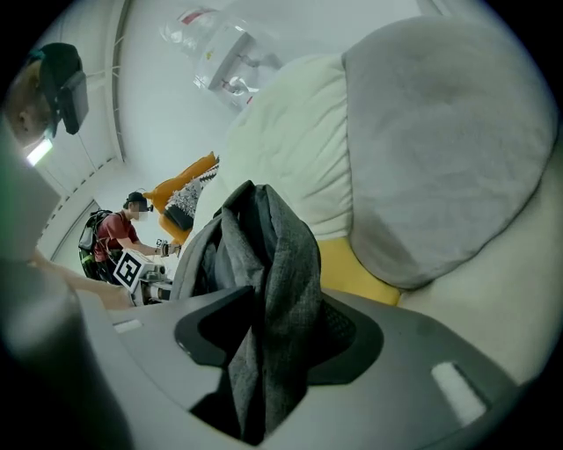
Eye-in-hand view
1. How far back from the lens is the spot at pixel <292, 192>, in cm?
25.6cm.
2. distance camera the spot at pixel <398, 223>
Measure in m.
0.104m.
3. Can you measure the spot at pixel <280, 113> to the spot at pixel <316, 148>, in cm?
9.8cm.
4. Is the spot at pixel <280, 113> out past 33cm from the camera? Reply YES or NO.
NO.
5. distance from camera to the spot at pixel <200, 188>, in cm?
58.5cm.
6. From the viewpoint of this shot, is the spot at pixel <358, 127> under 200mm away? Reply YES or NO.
YES.
